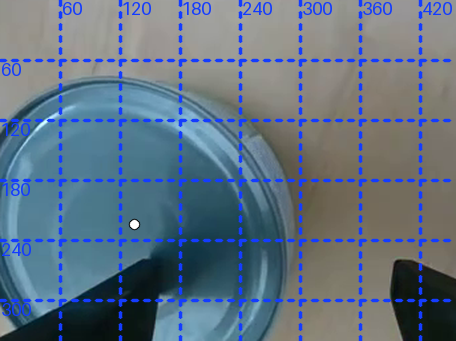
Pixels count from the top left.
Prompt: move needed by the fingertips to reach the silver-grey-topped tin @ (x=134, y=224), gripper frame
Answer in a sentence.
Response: Measured from the fingertips in the gripper frame, the silver-grey-topped tin @ (x=134, y=224) lies 3.1 cm left, 1.6 cm up and 0.3 cm back.

